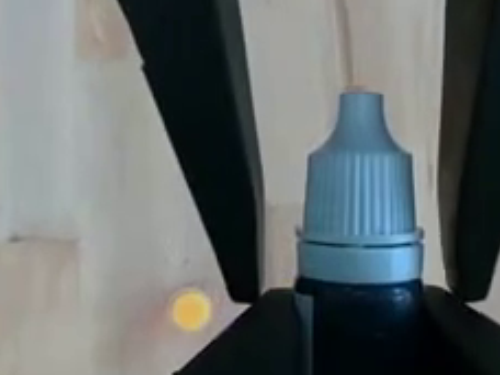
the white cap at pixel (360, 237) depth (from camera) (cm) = 9.3
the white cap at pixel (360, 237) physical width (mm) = 14
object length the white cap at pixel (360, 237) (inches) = 1.0
